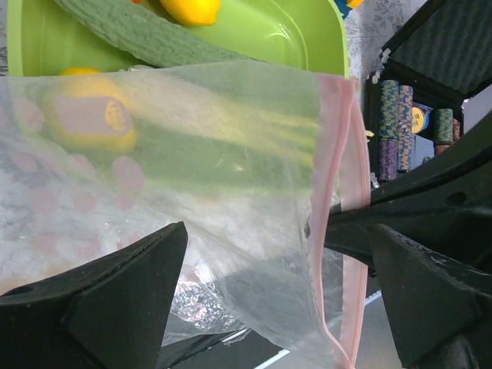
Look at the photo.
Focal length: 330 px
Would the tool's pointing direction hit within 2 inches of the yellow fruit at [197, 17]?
no

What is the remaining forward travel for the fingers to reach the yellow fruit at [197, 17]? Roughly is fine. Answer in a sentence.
Counting only the direction the gripper points, the yellow fruit at [197, 17] is ahead of the jaw tips by 0.30 metres.

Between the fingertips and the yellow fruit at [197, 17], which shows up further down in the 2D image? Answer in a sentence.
In the 2D image, the fingertips appear further down.

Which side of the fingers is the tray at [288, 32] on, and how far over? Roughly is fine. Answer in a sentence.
Relative to the jaws, the side-to-side position of the tray at [288, 32] is 0.01 metres to the right.

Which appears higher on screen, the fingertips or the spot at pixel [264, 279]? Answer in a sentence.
The fingertips are higher in the image.

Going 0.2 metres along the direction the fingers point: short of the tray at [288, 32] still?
yes

